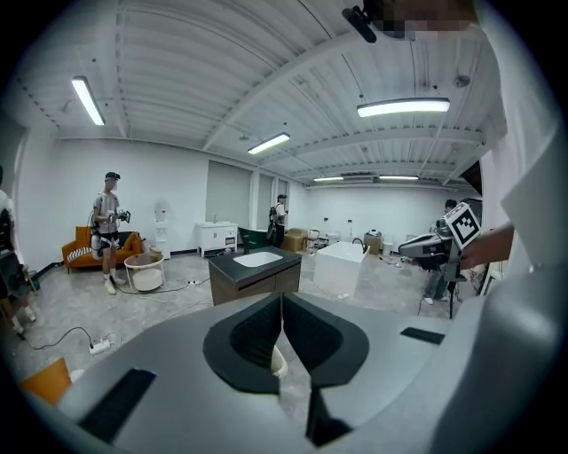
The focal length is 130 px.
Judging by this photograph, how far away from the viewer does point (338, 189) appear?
18.160 feet

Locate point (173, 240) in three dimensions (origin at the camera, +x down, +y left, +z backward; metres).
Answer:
(0.324, 2.615, -2.750)

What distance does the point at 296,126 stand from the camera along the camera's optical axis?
227.9 cm

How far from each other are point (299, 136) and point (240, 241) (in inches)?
132.28

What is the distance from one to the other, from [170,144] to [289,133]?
2831 millimetres

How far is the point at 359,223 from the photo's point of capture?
4997 millimetres

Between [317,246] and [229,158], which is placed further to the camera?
[317,246]

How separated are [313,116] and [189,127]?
2562 millimetres

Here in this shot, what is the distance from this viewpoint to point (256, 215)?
4.606m

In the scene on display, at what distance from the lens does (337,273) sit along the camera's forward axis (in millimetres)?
1937

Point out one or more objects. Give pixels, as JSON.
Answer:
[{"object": "bin", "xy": [276, 360]}]

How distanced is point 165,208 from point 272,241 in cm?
292.9

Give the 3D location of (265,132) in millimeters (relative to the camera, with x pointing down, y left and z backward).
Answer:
(-2078, 324, -2551)

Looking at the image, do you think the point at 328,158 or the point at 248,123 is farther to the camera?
the point at 328,158

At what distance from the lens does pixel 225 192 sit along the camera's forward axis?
3812 mm

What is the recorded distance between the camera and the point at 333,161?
3.900 metres

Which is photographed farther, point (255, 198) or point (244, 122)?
point (255, 198)

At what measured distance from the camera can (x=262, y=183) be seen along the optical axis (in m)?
4.815
